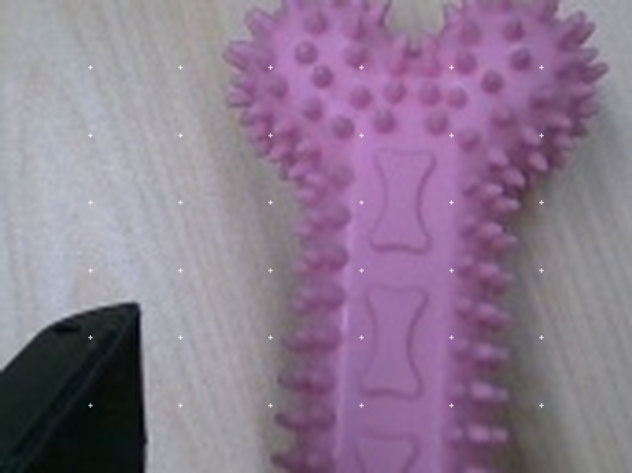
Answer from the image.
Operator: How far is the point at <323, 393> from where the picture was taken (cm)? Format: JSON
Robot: {"estimate_cm": 11.3}
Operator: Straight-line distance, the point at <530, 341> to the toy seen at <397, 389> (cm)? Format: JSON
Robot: {"estimate_cm": 3.8}
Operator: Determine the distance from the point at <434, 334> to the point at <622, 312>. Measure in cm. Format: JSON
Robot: {"estimate_cm": 4.3}
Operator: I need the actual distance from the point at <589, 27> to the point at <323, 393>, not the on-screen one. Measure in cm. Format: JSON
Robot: {"estimate_cm": 7.0}
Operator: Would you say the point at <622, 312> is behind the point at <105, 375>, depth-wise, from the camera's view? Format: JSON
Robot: {"estimate": true}
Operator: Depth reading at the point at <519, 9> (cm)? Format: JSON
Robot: {"estimate_cm": 12.4}
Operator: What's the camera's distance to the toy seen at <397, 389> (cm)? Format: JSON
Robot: {"estimate_cm": 11.0}
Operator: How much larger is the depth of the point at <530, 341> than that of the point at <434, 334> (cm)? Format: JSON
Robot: {"estimate_cm": 2.4}
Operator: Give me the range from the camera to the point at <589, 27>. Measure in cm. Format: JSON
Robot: {"estimate_cm": 12.6}
